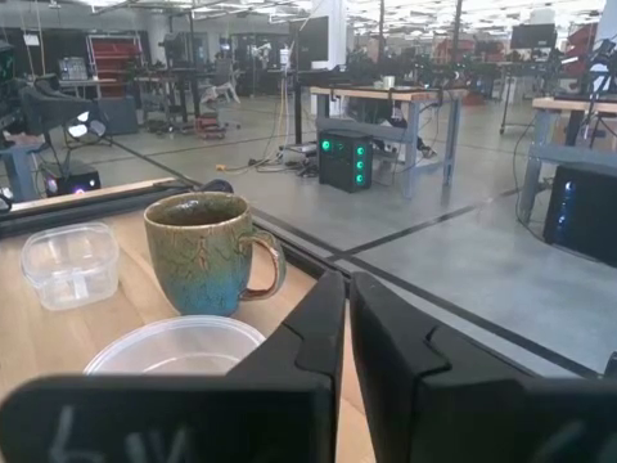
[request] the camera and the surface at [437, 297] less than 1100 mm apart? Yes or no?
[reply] no
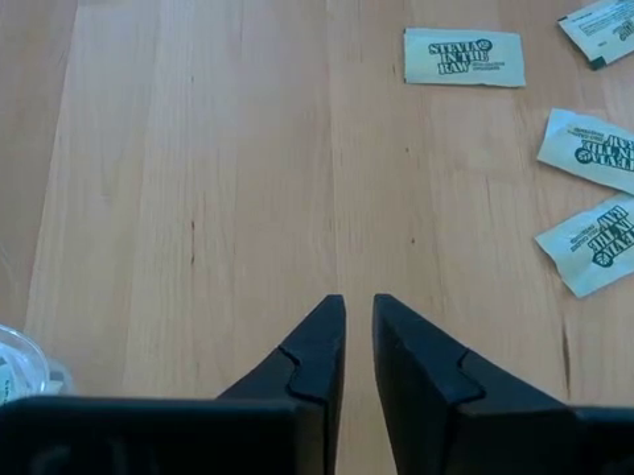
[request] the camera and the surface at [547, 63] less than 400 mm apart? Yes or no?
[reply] yes
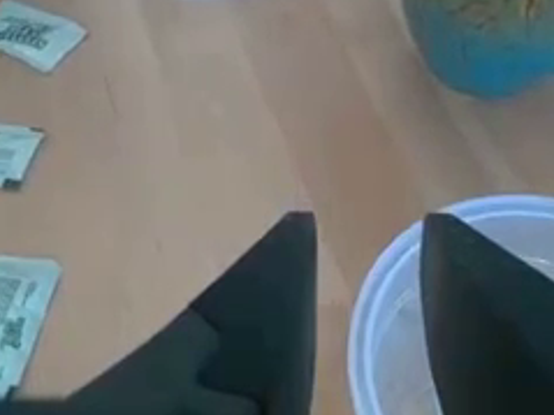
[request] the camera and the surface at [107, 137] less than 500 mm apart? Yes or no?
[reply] yes
